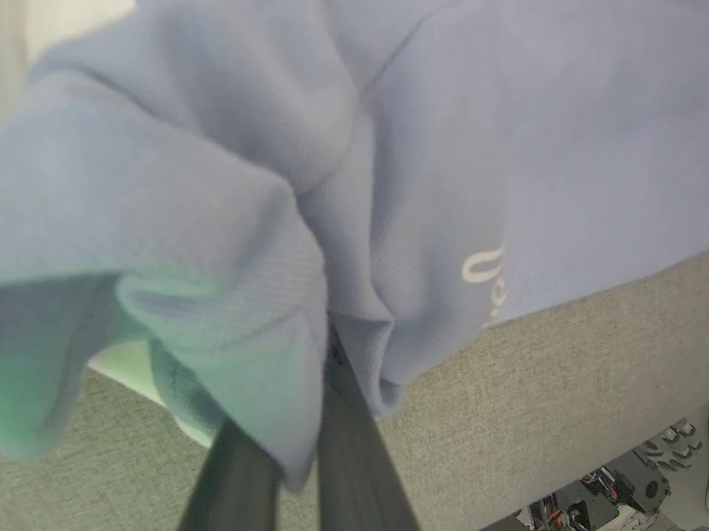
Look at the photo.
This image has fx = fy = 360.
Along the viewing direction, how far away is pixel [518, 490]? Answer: 18.3 centimeters
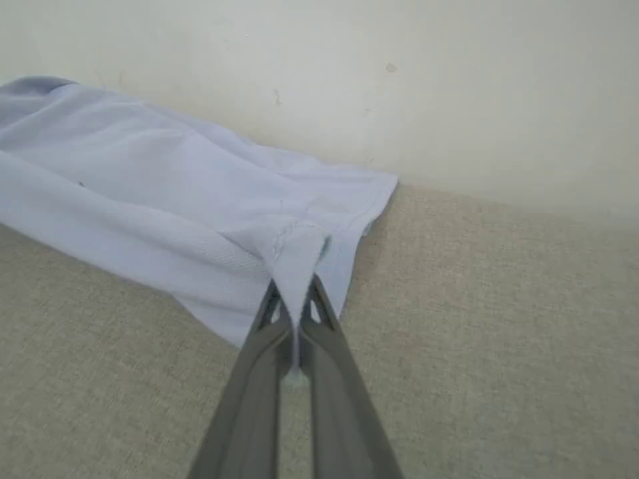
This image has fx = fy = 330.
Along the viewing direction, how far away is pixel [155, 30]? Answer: 34.9 centimeters
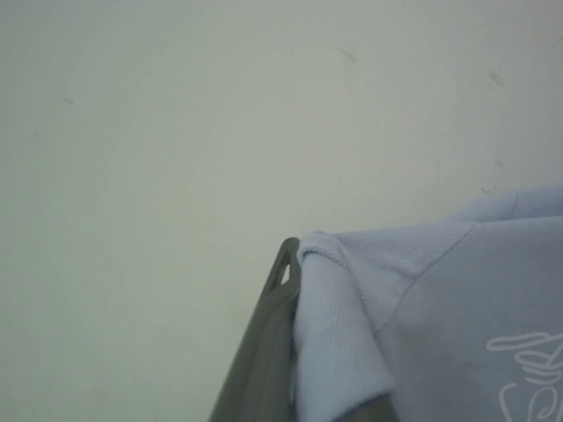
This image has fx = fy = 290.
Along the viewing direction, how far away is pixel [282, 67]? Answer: 25.1 centimeters
